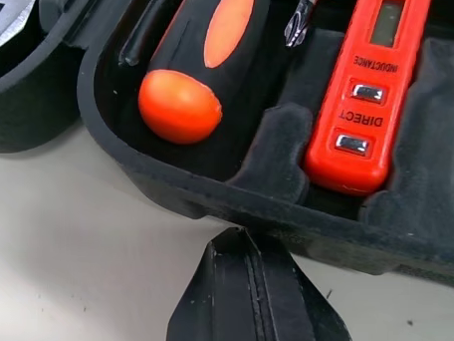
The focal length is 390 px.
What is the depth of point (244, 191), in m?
0.073
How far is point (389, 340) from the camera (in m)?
0.088
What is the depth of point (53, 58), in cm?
10.0
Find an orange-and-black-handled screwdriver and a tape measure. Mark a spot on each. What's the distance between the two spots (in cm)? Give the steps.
Orange-and-black-handled screwdriver: at (201, 61), depth ≈ 9.3 cm
Tape measure: at (349, 151), depth ≈ 8.3 cm
Gap across the image ≈ 3.9 cm
Depth gap = 9.3 − 8.3 = 1.0 cm
Distance = √(gap across the image² + depth gap²) = √(3.9² + 1.0²) = 4.0 cm
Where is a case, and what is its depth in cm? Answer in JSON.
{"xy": [433, 225], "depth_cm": 7.3}
